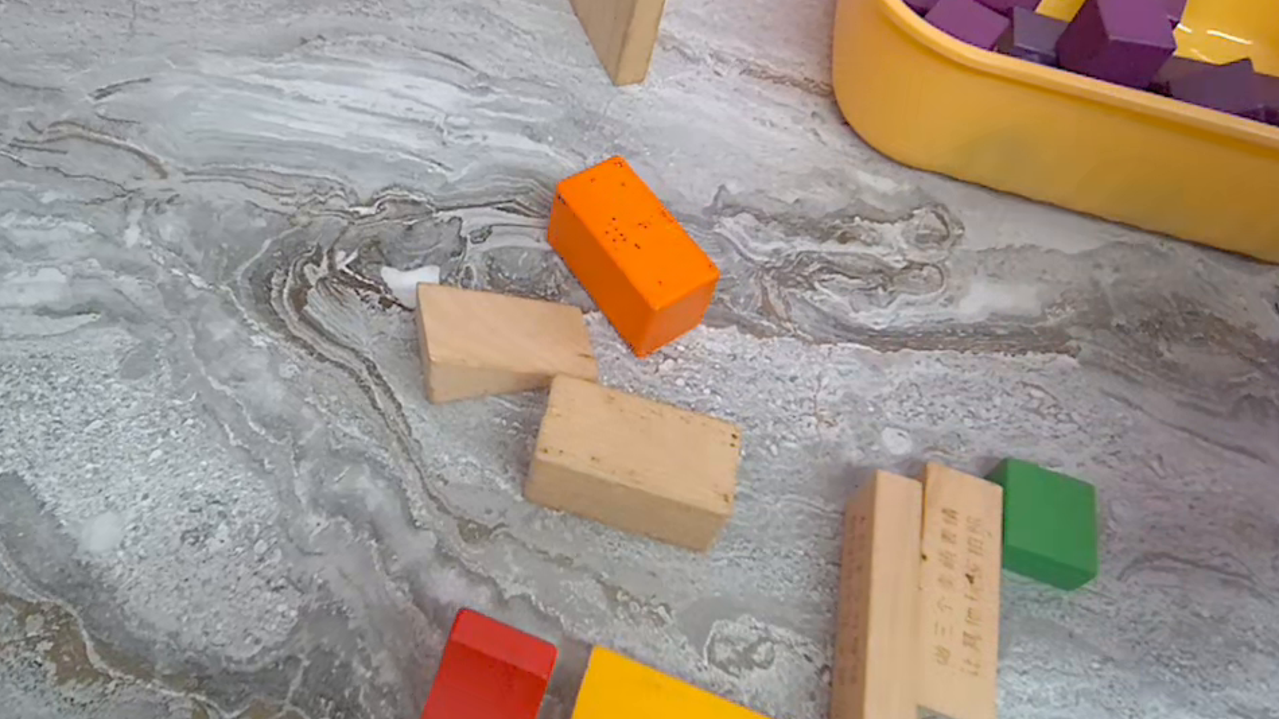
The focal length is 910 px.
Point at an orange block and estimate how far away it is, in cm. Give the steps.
Pixel: (640, 263)
Edges: (568, 179), (690, 327)
Size in pixels = √((690 - 568)² + (327 - 179)²) = 192 px
Real size ≈ 6.5 cm
Distance = focal length · real size / size in pixels = 910 · 6.5 / 192 = 30.8 cm
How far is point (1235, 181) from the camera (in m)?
0.336
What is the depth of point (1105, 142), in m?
0.336
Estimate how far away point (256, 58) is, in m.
0.379
